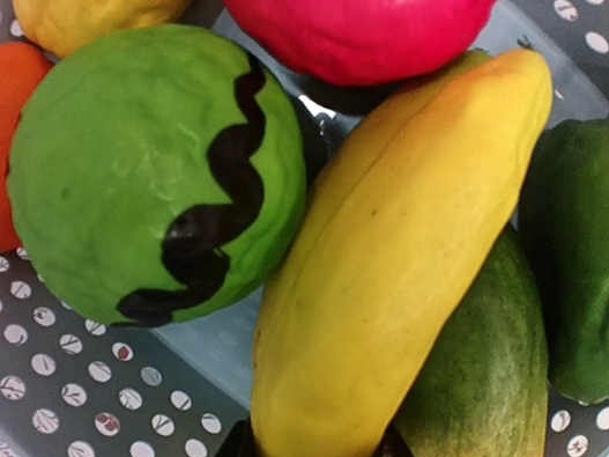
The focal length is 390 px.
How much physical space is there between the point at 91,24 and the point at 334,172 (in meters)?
0.081

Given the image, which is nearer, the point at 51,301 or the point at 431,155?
the point at 431,155

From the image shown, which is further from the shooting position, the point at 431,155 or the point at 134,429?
the point at 134,429

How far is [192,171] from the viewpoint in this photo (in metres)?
0.071

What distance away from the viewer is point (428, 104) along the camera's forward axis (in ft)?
0.241

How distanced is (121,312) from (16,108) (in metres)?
0.071

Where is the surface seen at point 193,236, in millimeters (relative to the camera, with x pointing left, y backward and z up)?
(21, -72, -1)

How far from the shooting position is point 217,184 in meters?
0.073

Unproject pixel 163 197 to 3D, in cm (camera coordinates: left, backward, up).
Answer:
(2.6, -6.9, 0.6)

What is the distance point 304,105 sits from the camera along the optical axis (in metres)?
0.131

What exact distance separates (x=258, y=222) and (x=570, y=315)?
0.266 feet

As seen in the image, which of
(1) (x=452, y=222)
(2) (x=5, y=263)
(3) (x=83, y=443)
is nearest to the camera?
(1) (x=452, y=222)

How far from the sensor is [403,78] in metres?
0.083

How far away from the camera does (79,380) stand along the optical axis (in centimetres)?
11.3

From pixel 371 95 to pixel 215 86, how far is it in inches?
2.51

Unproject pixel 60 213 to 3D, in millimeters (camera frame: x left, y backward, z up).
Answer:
(49, -69, 3)

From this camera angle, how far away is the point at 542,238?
0.095m

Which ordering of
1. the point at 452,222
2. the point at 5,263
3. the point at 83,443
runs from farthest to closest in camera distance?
1. the point at 5,263
2. the point at 83,443
3. the point at 452,222

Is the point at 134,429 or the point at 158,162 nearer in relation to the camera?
the point at 158,162

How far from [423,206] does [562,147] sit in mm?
57

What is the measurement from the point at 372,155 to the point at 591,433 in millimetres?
125

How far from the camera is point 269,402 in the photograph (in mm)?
74

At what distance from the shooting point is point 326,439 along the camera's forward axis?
0.069 meters
